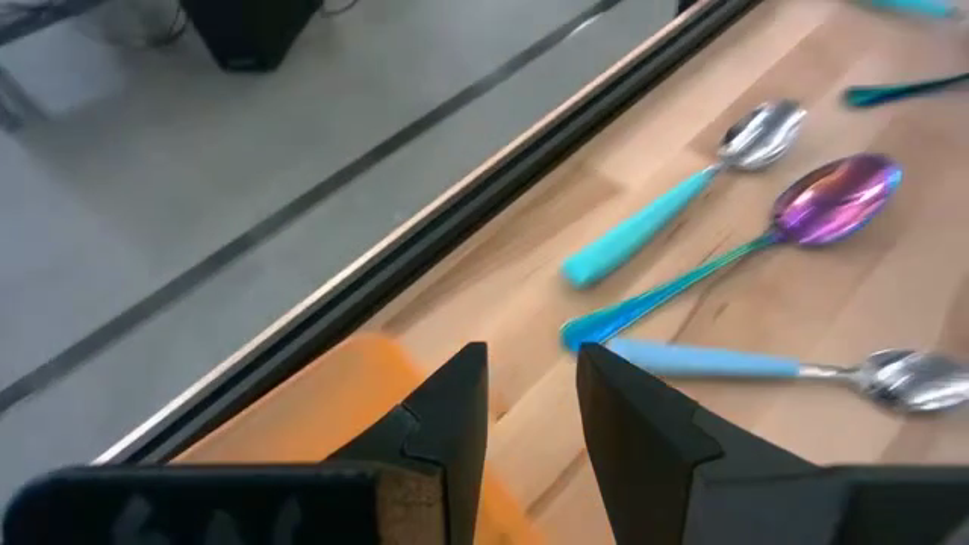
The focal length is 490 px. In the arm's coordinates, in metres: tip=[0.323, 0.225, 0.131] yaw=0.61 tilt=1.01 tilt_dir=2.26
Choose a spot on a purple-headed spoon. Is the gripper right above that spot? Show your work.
Purple-headed spoon: pixel (825, 206)
Spot straight below the gripper: (550, 506)
Offset right in the image ≈ 0.162 m
Offset up in the image ≈ 0.142 m
Image right, in the arm's axes = (cos(yaw), sin(yaw)) = (cos(0.61), sin(0.61)) = (0.820, 0.573)
Image up, in the arm's axes = (-sin(yaw), cos(yaw)) = (-0.573, 0.820)
Move = offset right · image right + offset up · image up = 0.162 · (0.820, 0.573) + 0.142 · (-0.573, 0.820) = (0.051, 0.209) m
Goal = tip + move = (0.323, 0.225) + (0.051, 0.209) = (0.374, 0.434) m
Distance to move = √(0.051² + 0.209²) = 0.215 m
Lined up (within 0.02 m)? 0.215 ≥ 0.02, so no
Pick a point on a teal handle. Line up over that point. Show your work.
Teal handle: pixel (594, 327)
Spot straight below the gripper: (550, 506)
Offset right in the image ≈ 0.030 m
Offset up in the image ≈ 0.085 m
Image right, in the arm's axes = (cos(yaw), sin(yaw)) = (cos(0.61), sin(0.61)) = (0.820, 0.573)
Image up, in the arm's axes = (-sin(yaw), cos(yaw)) = (-0.573, 0.820)
Move = offset right · image right + offset up · image up = 0.030 · (0.820, 0.573) + 0.085 · (-0.573, 0.820) = (-0.024, 0.087) m
Goal = tip + move = (0.323, 0.225) + (-0.024, 0.087) = (0.299, 0.312) m
Distance to move = √((-0.024)² + 0.087²) = 0.090 m
Lined up to begin with (within 0.02 m)? 0.090 ≥ 0.02, so no
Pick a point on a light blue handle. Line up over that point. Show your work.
Light blue handle: pixel (600, 258)
Spot straight below the gripper: (550, 506)
Offset right in the image ≈ 0.037 m
Offset up in the image ≈ 0.123 m
Image right, in the arm's axes = (cos(yaw), sin(yaw)) = (cos(0.61), sin(0.61)) = (0.820, 0.573)
Image up, in the arm's axes = (-sin(yaw), cos(yaw)) = (-0.573, 0.820)
Move = offset right · image right + offset up · image up = 0.037 · (0.820, 0.573) + 0.123 · (-0.573, 0.820) = (-0.040, 0.122) m
Goal = tip + move = (0.323, 0.225) + (-0.040, 0.122) = (0.283, 0.347) m
Distance to move = √((-0.040)² + 0.122²) = 0.128 m
Lined up to begin with (within 0.02 m)? 0.128 ≥ 0.02, so no
